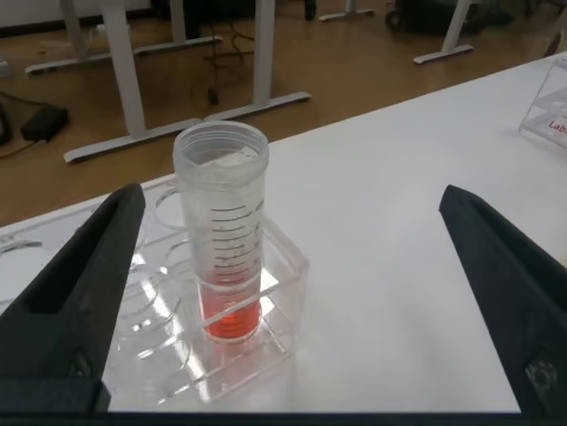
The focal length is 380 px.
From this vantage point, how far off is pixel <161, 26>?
2.68 m
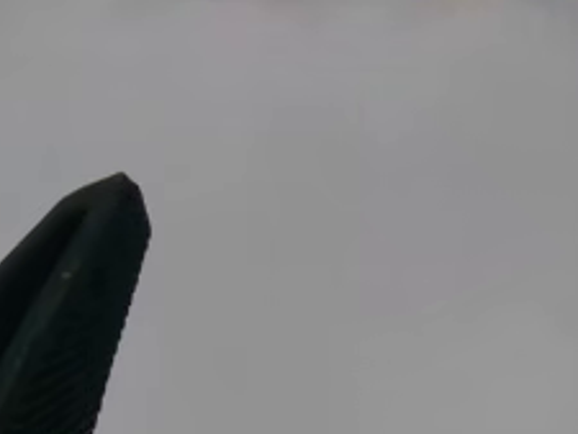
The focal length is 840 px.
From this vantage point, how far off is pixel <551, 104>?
0.39 m
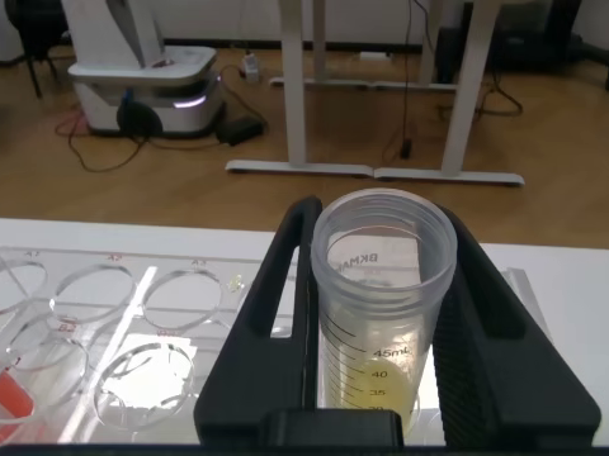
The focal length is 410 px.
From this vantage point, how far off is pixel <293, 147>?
1.60 m
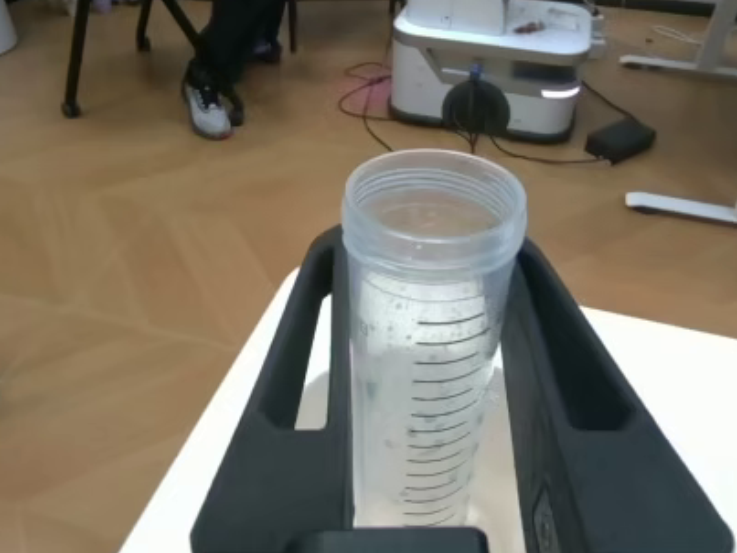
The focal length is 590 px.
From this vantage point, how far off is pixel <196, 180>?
1.64 m
